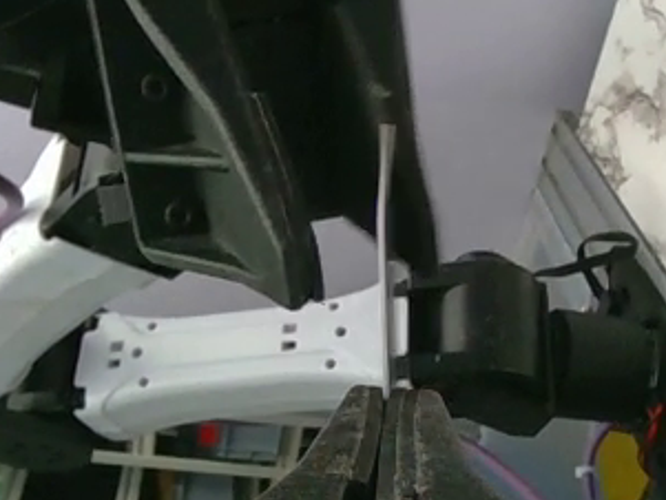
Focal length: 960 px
Q: Camera distance of pixel (585, 452) in inches? Just the number.
A: 24.9
Q: Who's closer to the camera, pixel (481, 47) or pixel (664, 255)?
A: pixel (664, 255)
Q: Tell me which of pixel (125, 29) and pixel (248, 153) sits nearer to the lens.
A: pixel (248, 153)
Q: Pixel (78, 100) closer than pixel (633, 485)? True or false?
A: true
Q: How far is pixel (585, 452) located from pixel (248, 153) in inches? Just the number.
A: 20.2
Q: Distance between pixel (633, 485) and pixel (78, 100) please
(in inches) Just the number.
A: 15.2
